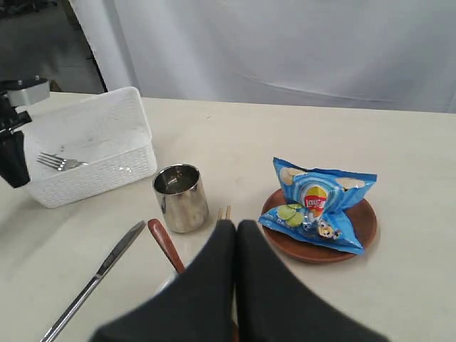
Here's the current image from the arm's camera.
(1) Work out how long the cup is. Answer in a sentence.
Solution: It's about 98 millimetres long.
(2) Determine whether the cup is wider than 200 millimetres.
Solution: no
(3) Next, the distance between the cup at pixel <178, 185> and the fork at pixel <60, 164>. Tell me briefly.
Solution: ~295 millimetres
